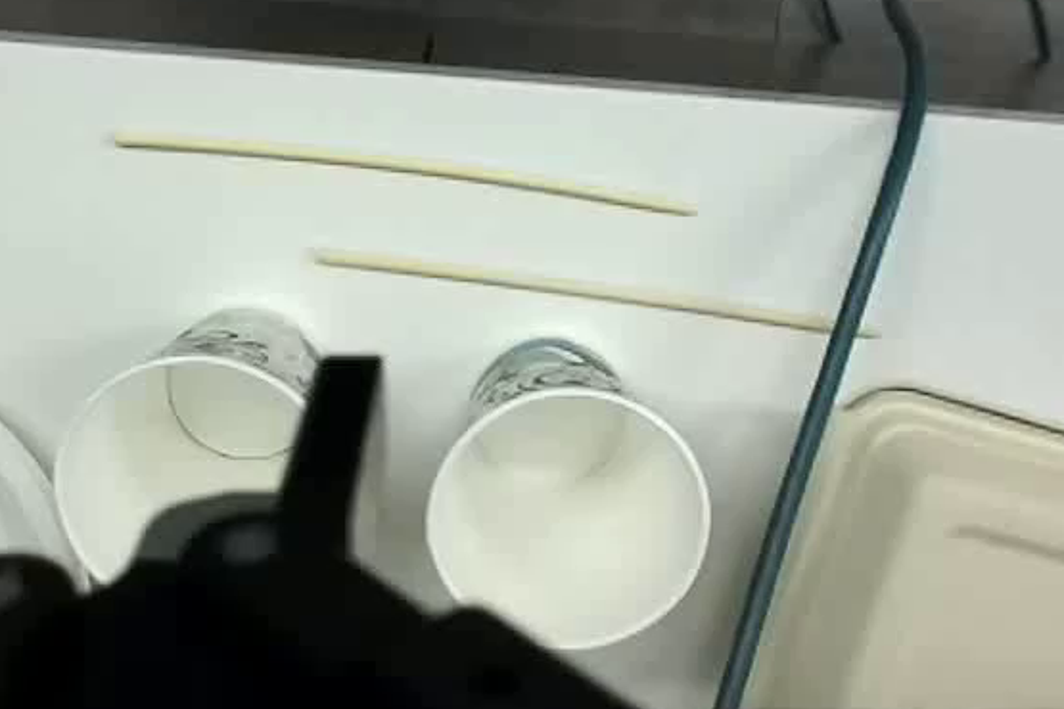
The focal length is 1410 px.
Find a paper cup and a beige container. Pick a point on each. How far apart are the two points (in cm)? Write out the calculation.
Paper cup: at (181, 437), depth ≈ 55.0 cm
Beige container: at (972, 600), depth ≈ 49.3 cm
Gap in the image plane ≈ 29.4 cm
Depth gap = 55.0 - 49.3 = 5.7 cm
Distance = √(gap in the image plane² + depth gap²) = √(29.4² + 5.7²) = 29.9 cm
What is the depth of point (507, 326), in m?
0.543
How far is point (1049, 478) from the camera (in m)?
0.491
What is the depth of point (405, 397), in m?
0.548
